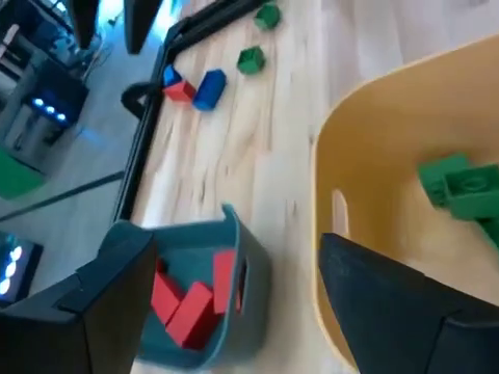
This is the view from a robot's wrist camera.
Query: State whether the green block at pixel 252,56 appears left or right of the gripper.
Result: right
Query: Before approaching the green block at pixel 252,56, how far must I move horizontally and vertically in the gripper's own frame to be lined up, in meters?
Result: It's 0.05 m right and 0.07 m up in the gripper's frame.
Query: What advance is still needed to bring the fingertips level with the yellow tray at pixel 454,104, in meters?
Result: 0.14 m ahead.
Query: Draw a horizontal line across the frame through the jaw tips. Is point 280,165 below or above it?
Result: Point 280,165 appears above the jaw tips in the frame.
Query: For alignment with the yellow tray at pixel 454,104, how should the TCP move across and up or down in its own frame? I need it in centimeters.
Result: The sideways and vertical offset from the gripper's axis to the yellow tray at pixel 454,104 is 15 cm right and 3 cm up.
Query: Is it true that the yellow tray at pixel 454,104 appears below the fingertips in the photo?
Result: No.
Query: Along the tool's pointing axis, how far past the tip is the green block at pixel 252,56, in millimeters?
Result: Close to 438 mm.
